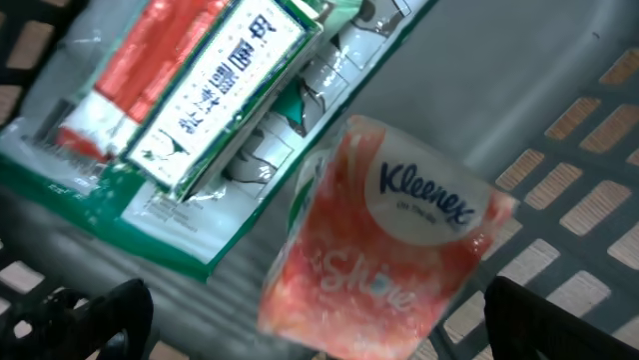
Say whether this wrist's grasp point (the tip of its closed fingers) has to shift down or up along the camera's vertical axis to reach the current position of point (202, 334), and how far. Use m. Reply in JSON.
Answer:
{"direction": "down", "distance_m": 0.077}

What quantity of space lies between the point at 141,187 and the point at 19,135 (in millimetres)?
64

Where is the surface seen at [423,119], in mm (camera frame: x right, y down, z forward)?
(61, -36, 190)

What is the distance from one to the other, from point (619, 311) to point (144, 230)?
0.734 feet

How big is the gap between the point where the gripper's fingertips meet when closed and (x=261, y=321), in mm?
21

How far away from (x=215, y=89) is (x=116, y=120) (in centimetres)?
5.3

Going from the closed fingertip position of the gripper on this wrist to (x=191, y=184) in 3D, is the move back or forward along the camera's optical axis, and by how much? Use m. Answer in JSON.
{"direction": "forward", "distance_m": 0.041}

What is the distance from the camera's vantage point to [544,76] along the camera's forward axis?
7.09 inches

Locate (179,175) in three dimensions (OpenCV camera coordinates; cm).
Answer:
(-5.8, -0.2, 13.3)

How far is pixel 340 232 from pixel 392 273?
2.0cm

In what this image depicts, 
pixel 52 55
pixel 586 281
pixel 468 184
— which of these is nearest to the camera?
pixel 468 184

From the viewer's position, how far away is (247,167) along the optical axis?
0.185 meters

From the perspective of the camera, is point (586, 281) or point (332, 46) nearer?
point (586, 281)

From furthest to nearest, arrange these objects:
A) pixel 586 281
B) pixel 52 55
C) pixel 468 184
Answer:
pixel 52 55 → pixel 586 281 → pixel 468 184

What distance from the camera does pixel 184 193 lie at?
0.447 ft

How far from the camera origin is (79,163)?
0.572 feet

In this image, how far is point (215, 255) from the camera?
20.8 centimetres

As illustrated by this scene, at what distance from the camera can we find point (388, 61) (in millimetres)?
179

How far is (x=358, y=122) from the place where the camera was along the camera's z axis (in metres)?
0.087

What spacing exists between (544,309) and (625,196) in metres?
0.087

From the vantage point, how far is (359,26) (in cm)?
16.0

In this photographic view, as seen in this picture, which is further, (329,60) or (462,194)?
(329,60)

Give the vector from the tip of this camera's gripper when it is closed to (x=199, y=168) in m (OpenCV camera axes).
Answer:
(-0.049, -0.039, 0.038)

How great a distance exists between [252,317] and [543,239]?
0.187 m

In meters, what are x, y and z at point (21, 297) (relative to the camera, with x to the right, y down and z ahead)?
(-0.171, 0.067, 0.184)

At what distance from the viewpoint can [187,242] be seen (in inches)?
7.91

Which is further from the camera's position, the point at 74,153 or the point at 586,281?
the point at 74,153
